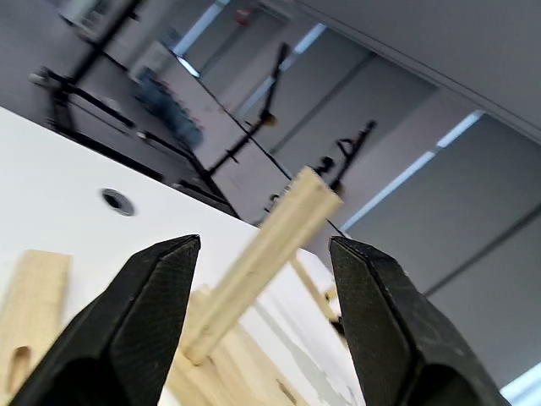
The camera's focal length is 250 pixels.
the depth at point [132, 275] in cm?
approx. 6.6 cm
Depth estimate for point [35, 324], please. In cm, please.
approx. 18.4 cm
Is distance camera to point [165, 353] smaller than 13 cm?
yes
